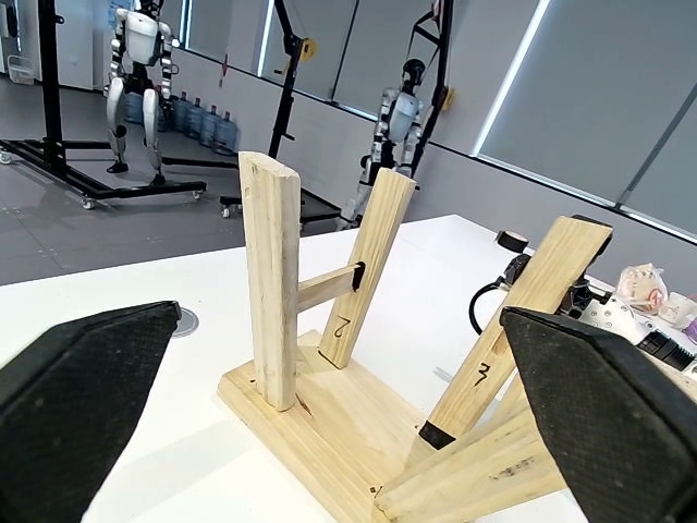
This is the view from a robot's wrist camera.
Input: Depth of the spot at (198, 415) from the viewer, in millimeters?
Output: I'd say 300 millimeters.
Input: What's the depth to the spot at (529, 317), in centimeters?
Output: It's about 8.5 centimeters away.
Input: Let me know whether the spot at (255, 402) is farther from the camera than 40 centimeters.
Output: no
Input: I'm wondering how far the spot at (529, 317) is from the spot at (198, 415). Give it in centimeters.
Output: They're about 30.1 centimeters apart.
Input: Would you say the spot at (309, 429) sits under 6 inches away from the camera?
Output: no
